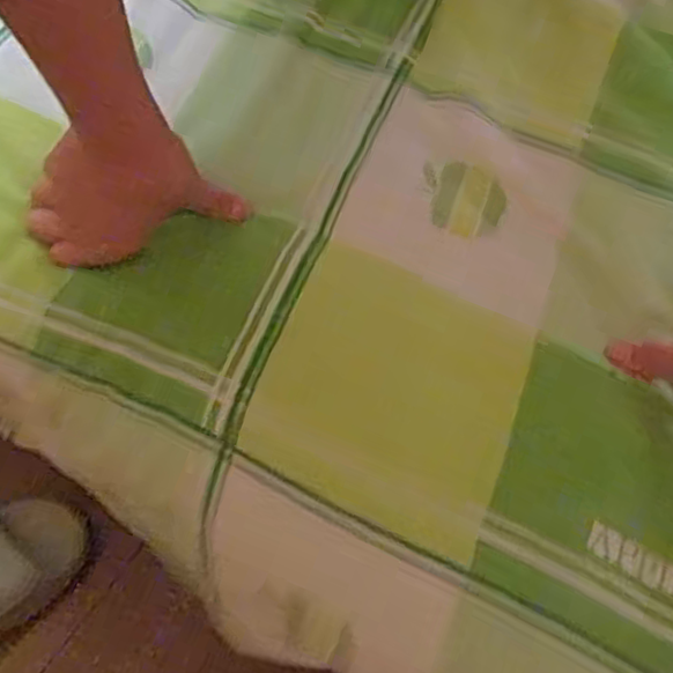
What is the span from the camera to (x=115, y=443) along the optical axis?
1.509 feet

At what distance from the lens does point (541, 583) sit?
399mm

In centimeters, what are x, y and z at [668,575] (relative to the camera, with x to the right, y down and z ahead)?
(17.7, 12.7, 40.8)

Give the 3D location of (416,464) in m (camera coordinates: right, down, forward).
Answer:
(0.045, 0.072, 0.427)

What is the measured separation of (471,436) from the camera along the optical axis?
429mm

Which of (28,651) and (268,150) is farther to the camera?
(28,651)

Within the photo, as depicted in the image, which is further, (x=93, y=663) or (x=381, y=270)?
(x=93, y=663)

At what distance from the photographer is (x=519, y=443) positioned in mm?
426

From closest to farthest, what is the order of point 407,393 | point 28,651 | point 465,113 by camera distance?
point 407,393 → point 465,113 → point 28,651

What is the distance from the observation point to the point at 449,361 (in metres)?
0.45

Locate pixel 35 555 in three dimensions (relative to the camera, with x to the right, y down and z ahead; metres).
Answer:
(-0.312, 0.226, 0.787)

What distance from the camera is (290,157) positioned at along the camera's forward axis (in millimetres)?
528

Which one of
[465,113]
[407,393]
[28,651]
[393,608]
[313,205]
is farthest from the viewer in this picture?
[28,651]

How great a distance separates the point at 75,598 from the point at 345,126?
0.58 meters

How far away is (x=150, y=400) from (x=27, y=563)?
440 mm

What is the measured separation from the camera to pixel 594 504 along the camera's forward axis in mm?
421

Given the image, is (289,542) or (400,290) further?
(400,290)

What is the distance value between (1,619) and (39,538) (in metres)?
0.08

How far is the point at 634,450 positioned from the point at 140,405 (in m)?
0.29

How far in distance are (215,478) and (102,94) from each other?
8.76 inches

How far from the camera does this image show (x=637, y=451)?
444mm

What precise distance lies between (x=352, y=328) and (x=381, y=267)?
49 millimetres

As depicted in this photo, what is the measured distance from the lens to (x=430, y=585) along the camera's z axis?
0.40 meters
